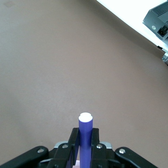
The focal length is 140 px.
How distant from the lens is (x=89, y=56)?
1.337ft

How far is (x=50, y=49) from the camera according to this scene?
401mm

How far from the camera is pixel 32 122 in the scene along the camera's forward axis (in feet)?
1.019

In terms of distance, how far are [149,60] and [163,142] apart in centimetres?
24.7

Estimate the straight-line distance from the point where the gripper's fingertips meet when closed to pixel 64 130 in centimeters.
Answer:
15.9

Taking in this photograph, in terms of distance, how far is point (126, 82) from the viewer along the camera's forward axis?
383 mm

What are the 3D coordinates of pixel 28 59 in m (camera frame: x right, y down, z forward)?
(-0.151, -0.067, 0.379)

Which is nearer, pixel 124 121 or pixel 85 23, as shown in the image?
pixel 124 121

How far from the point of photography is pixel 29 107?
324mm

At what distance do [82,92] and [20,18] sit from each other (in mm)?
310

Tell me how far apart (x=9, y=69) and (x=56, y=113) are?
16.9cm

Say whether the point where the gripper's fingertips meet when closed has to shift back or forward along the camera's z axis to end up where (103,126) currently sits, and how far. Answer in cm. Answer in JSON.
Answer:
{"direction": "forward", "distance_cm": 15.9}

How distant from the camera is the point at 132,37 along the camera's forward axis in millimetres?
465

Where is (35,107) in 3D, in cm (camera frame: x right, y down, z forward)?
(-11.4, 5.5, 32.6)

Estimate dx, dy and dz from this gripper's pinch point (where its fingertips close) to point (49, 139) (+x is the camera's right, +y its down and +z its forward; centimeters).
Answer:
(-7.7, 5.7, 13.5)

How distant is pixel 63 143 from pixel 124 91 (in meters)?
0.277

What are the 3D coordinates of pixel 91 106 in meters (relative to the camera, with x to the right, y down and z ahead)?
(0.019, 0.057, 0.342)

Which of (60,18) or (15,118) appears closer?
(15,118)

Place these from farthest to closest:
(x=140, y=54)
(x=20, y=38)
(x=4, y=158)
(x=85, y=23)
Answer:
(x=85, y=23), (x=140, y=54), (x=20, y=38), (x=4, y=158)

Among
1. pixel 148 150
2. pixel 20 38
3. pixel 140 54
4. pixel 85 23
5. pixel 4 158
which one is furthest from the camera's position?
pixel 85 23

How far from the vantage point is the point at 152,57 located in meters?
0.436

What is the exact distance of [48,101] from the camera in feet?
1.098

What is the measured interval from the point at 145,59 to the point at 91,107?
0.806ft

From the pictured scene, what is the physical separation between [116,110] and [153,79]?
16.3 centimetres

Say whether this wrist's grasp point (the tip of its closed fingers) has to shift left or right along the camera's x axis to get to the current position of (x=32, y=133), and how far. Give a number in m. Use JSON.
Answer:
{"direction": "left", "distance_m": 0.113}

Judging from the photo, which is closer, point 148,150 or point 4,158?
point 4,158

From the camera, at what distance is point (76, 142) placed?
139mm
